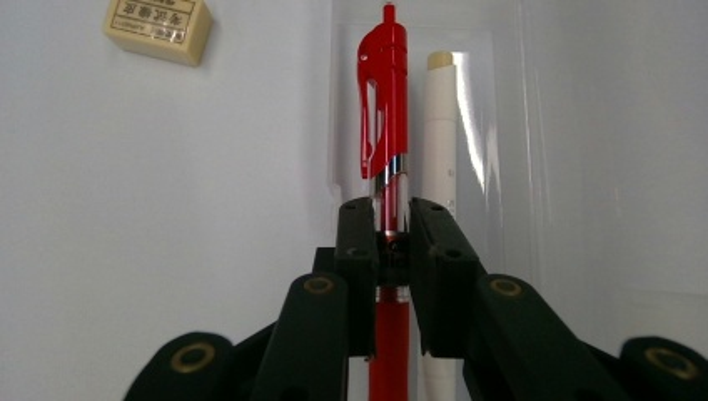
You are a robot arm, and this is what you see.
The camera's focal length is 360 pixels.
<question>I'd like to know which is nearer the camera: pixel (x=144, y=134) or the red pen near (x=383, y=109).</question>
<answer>red pen near (x=383, y=109)</answer>
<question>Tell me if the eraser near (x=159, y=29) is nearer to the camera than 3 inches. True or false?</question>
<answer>False.</answer>
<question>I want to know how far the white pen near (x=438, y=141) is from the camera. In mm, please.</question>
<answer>133</answer>
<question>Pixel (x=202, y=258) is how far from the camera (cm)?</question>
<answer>13.5</answer>
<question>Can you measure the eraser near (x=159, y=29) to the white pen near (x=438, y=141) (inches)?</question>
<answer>4.4</answer>
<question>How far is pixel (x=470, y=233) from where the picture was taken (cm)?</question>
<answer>14.1</answer>
